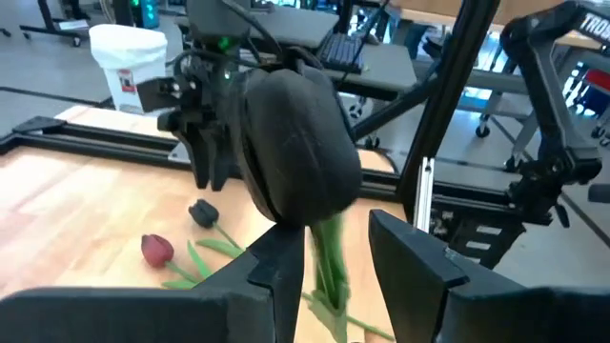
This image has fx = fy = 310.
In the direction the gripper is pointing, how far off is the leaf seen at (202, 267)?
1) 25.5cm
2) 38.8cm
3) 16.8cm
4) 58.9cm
1) 25.5cm
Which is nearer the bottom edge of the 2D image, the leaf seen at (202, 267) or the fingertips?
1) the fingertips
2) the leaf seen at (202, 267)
2) the leaf seen at (202, 267)
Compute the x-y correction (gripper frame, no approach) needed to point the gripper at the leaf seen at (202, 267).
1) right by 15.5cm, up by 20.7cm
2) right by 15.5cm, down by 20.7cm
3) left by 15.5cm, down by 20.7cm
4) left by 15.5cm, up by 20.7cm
3) left by 15.5cm, down by 20.7cm
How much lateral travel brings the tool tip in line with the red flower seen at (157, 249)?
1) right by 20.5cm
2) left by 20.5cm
2) left by 20.5cm
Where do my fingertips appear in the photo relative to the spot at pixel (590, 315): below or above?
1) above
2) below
1) above
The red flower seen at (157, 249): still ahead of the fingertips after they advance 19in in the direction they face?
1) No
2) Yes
1) No
